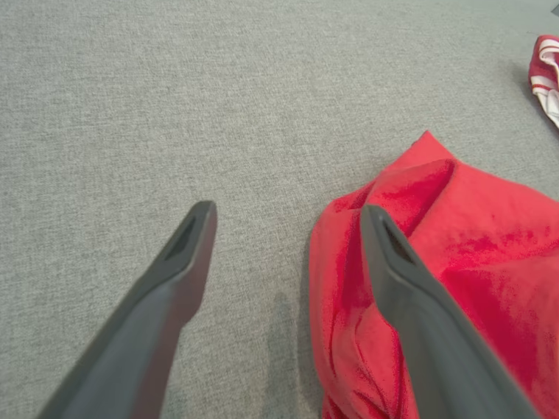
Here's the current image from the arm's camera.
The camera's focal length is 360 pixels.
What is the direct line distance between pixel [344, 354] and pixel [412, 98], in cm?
Best guess: 20.7 centimeters.
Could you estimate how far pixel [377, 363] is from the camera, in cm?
It's 12.2 centimeters away.
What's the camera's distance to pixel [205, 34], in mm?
Roughly 236 millimeters from the viewpoint.
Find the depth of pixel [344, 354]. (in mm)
126 millimeters or so.
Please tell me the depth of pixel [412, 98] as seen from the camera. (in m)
Close to 0.265 meters.
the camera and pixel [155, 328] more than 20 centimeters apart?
No
